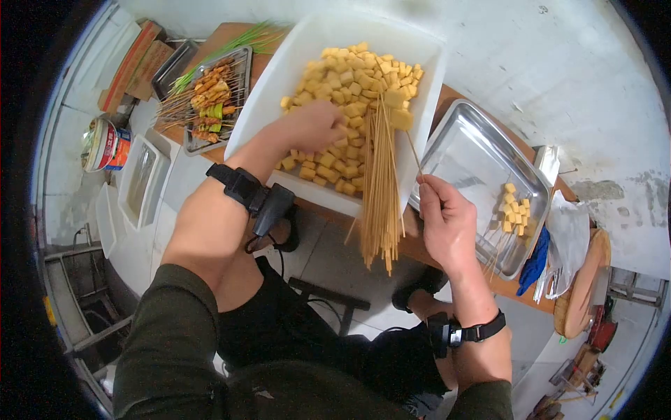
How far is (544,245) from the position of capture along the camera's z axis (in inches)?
18.06

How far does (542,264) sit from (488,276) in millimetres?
276

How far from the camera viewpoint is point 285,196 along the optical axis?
10.48 inches

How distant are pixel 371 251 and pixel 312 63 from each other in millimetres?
419

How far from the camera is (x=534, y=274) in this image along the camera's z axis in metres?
0.472

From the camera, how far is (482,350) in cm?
21.6

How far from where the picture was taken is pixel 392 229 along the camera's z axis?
1.045ft

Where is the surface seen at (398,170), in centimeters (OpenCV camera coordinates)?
(6.4, -6.7, 34.2)

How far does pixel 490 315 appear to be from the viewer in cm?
22.6

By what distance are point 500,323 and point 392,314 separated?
1.980ft

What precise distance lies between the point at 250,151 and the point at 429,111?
0.297 m

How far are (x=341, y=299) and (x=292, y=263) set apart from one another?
0.733ft

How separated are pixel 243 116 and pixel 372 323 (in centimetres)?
80.0

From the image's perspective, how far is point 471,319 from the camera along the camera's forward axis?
9.12 inches

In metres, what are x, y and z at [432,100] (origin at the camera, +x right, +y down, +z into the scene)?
(0.132, -0.199, 0.334)

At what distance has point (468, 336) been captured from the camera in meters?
0.231

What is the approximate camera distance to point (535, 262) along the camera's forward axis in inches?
18.39

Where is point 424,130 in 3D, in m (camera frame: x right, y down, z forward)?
(0.112, -0.138, 0.338)
